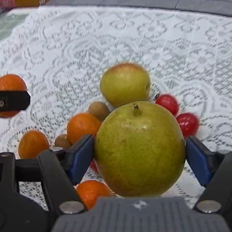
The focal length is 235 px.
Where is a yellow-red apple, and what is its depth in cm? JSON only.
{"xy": [124, 84], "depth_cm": 28.9}
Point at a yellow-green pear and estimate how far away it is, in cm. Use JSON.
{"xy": [140, 149], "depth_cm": 11.6}
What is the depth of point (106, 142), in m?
0.124
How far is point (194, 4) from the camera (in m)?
1.427
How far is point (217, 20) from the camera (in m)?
0.471
